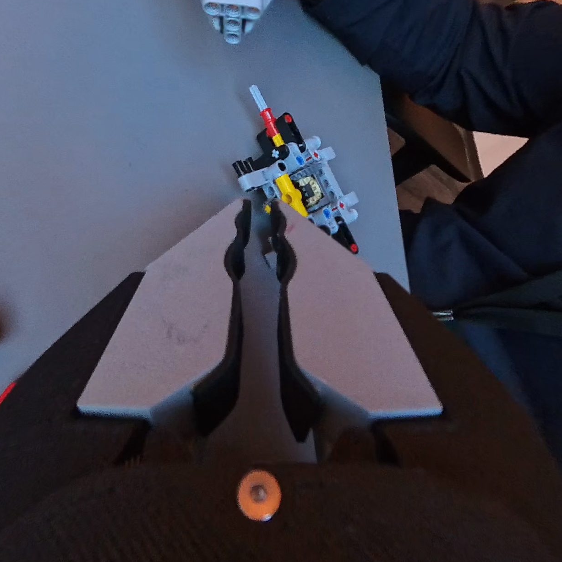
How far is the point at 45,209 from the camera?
127 millimetres

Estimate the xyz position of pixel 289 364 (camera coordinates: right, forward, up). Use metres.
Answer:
(0.001, 0.075, -0.016)

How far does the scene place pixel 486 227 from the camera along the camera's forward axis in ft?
1.094

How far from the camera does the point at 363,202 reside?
0.904 feet

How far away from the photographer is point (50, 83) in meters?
0.138

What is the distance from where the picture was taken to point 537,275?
296mm

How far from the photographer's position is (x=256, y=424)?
164 millimetres

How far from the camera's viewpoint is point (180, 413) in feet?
0.226

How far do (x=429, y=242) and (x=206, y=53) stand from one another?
26.1 cm

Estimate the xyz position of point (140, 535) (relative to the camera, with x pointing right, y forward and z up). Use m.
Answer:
(-0.018, 0.050, -0.031)

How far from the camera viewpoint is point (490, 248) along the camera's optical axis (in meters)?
0.319

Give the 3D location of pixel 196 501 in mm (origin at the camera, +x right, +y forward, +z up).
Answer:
(-12, 53, -29)

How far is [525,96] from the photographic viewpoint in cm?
35.0
